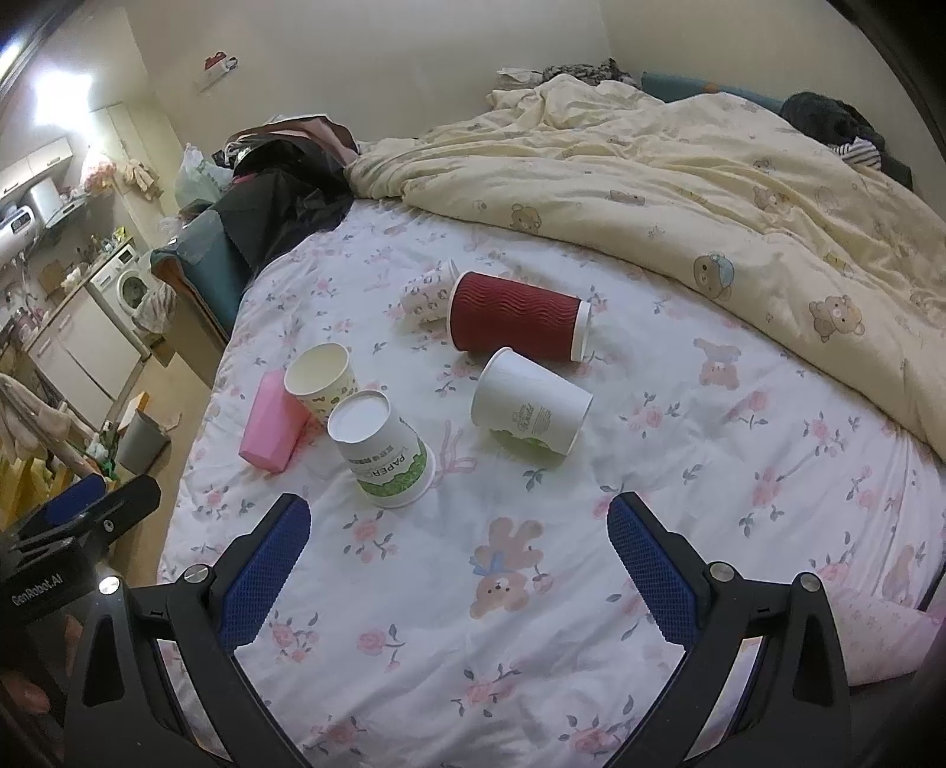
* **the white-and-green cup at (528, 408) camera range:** 26.3 centimeters
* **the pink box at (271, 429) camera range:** 32.7 centimeters
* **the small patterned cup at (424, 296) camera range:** 41.0 centimeters
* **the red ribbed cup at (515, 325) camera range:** 32.8 centimeters
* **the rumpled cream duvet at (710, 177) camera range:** 41.1 centimeters
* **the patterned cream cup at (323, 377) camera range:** 32.6 centimeters
